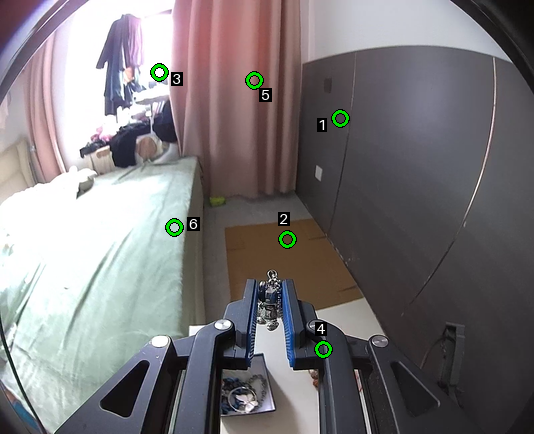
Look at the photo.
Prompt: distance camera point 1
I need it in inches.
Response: Approx. 38.2 inches.

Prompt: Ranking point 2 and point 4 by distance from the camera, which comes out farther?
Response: Point 2.

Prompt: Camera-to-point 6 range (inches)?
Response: Approx. 28.3 inches.

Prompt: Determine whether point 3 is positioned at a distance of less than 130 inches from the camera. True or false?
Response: True.

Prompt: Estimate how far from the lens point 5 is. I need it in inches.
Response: Approx. 44.6 inches.

